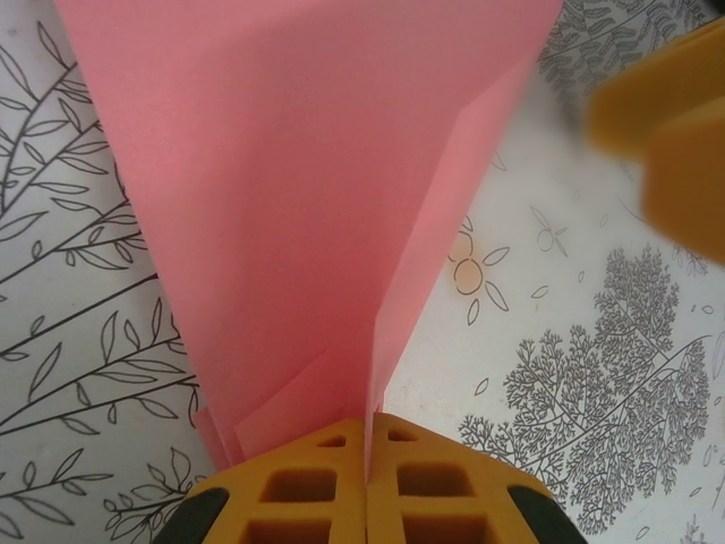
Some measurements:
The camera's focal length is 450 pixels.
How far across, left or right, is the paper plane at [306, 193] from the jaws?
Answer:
Left by 12 mm
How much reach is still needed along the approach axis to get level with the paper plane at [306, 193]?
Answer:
15 mm
